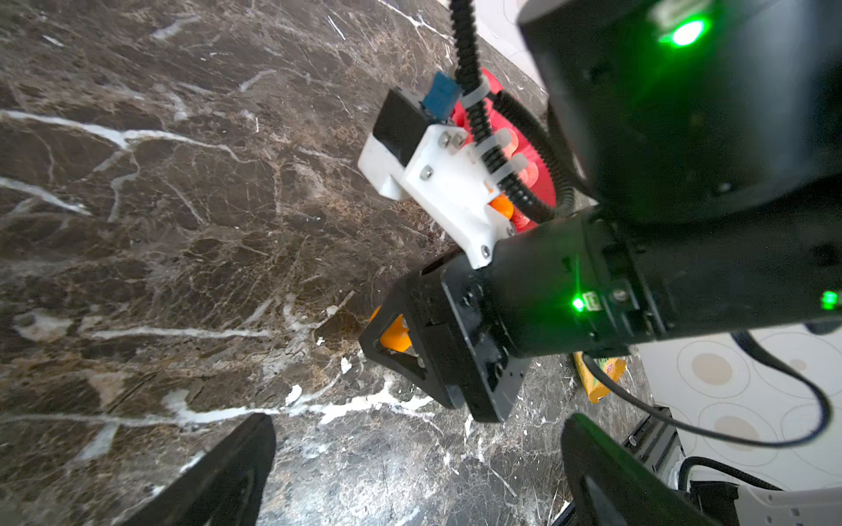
**How far off is the screwed white bracket at [451, 192] from the hand's fingertips? (in mm)**
About 100 millimeters.

